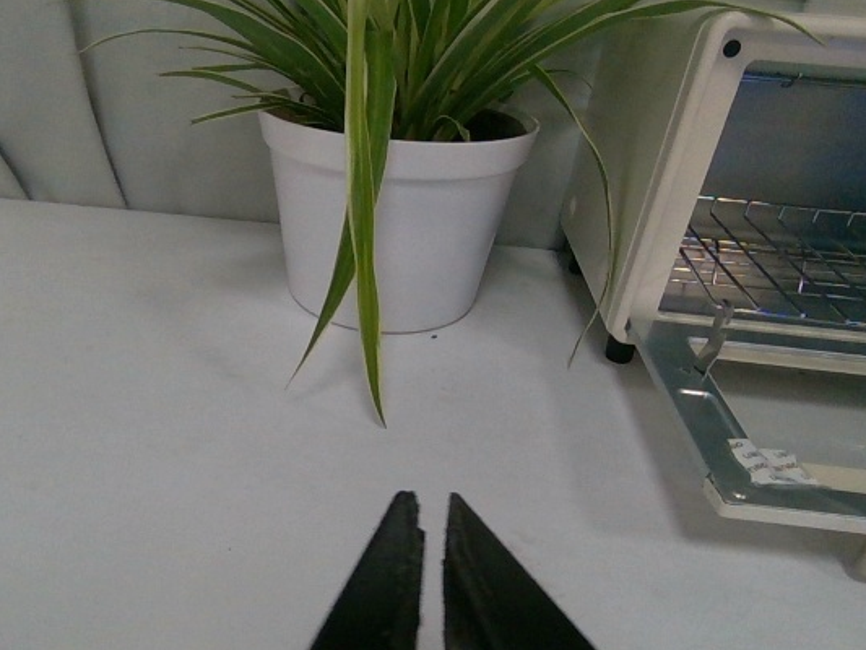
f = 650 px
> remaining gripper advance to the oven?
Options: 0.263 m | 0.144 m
0.263 m
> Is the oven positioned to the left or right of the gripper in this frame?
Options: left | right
right
